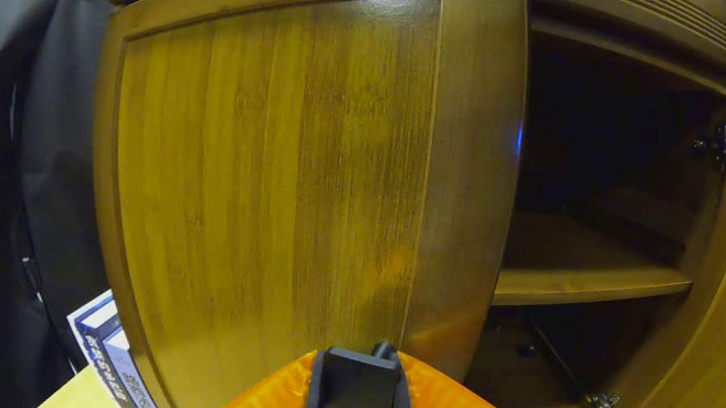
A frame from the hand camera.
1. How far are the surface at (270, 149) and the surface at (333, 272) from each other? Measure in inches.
Approximately 2.7 in
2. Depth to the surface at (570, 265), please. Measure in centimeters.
Approximately 27.9 cm
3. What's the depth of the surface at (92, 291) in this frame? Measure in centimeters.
Approximately 52.7 cm
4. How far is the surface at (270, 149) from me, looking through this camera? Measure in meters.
Approximately 0.154 m
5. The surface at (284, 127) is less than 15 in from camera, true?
Yes
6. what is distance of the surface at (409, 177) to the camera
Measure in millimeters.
Approximately 138 mm
